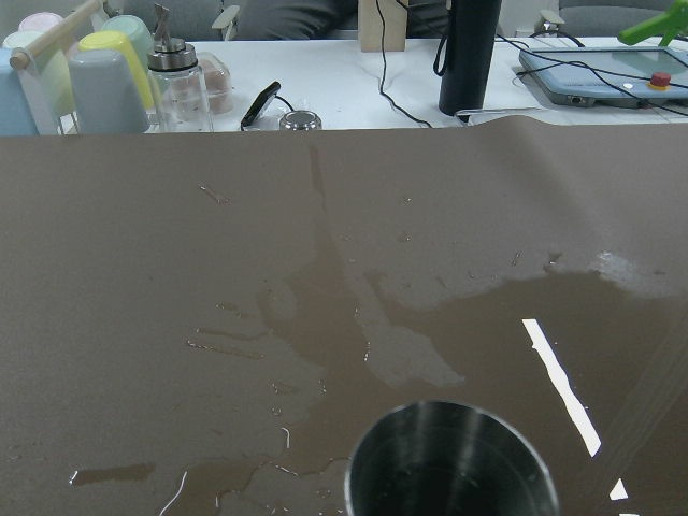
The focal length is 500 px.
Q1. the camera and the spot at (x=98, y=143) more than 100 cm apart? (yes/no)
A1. No.

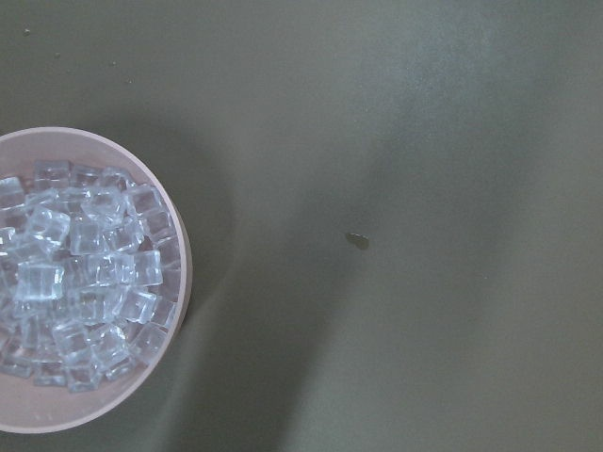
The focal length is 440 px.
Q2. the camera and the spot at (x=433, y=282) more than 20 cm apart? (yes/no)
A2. Yes.

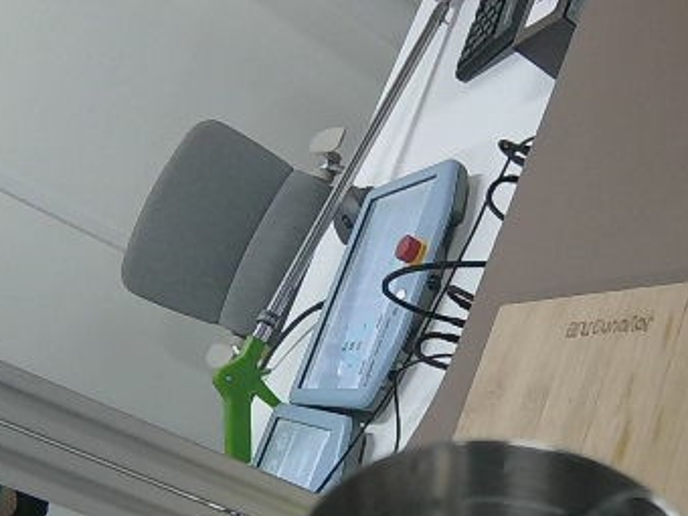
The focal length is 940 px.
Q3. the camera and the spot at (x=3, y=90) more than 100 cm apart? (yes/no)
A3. Yes.

